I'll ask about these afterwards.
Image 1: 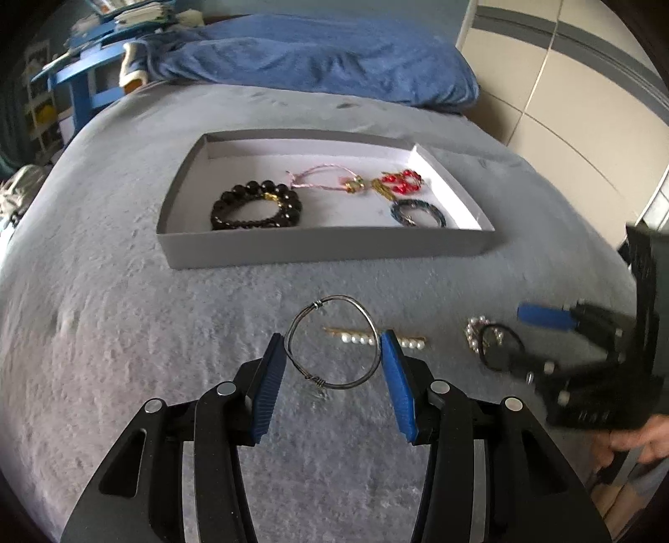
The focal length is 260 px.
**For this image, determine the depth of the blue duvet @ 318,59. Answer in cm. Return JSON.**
{"result_cm": 65.1}

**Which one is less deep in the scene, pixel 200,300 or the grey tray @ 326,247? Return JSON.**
{"result": "pixel 200,300"}

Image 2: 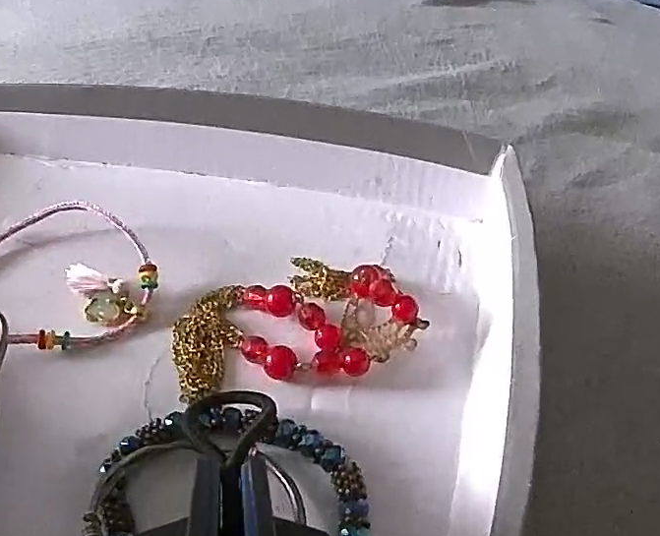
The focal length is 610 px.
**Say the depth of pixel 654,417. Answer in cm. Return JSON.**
{"result_cm": 16.6}

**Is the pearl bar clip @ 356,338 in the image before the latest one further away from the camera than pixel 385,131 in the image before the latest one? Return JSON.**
{"result": false}

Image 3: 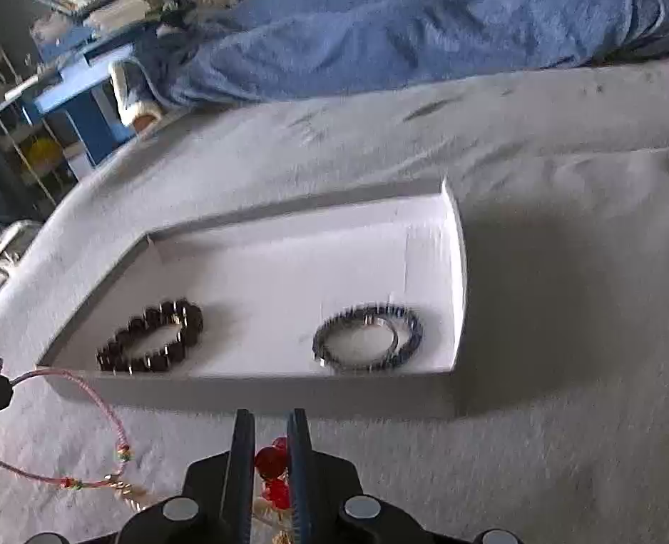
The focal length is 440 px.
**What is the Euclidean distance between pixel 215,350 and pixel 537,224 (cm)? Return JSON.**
{"result_cm": 25.5}

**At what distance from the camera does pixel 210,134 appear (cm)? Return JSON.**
{"result_cm": 83.6}

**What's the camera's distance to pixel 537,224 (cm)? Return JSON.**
{"result_cm": 31.2}

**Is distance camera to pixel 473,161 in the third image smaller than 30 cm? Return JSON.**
{"result": false}

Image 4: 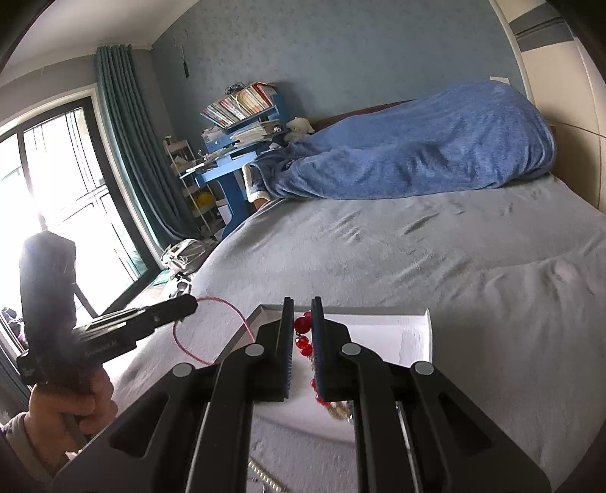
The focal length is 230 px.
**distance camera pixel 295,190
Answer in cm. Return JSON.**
{"result_cm": 99.0}

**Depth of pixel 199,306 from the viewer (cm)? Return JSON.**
{"result_cm": 53.2}

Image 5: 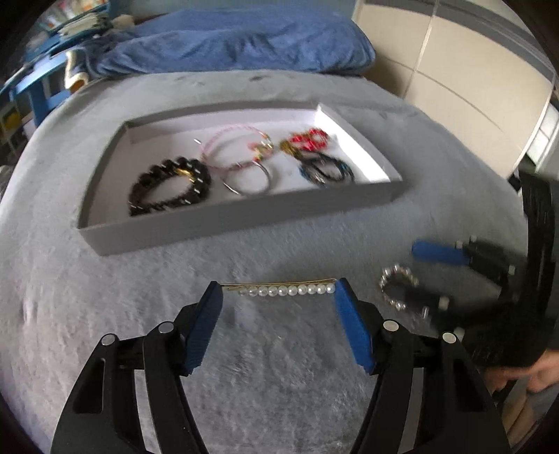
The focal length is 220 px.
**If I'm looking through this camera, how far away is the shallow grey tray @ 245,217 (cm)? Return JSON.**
{"result_cm": 15.4}

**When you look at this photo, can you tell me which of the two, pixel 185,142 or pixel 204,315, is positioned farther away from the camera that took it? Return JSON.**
{"result": "pixel 185,142"}

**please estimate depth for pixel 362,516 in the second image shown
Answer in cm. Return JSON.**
{"result_cm": 13.0}

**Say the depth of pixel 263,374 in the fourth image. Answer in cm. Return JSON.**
{"result_cm": 7.0}

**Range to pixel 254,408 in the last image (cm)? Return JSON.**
{"result_cm": 9.0}

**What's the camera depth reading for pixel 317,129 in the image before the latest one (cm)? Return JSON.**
{"result_cm": 150.1}

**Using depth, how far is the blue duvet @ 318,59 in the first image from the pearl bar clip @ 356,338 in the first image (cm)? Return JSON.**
{"result_cm": 93.1}

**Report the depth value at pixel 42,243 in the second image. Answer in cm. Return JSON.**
{"result_cm": 20.3}

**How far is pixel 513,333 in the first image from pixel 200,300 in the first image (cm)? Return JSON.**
{"result_cm": 25.0}

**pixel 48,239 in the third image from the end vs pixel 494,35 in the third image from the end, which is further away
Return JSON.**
{"result": "pixel 494,35 in the third image from the end"}

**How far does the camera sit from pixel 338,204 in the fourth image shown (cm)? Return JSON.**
{"result_cm": 87.9}

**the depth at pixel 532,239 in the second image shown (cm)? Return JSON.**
{"result_cm": 16.4}

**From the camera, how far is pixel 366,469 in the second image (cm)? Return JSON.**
{"result_cm": 14.5}

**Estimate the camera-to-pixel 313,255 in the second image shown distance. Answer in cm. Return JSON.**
{"result_cm": 20.2}

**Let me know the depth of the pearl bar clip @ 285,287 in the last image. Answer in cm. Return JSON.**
{"result_cm": 11.8}

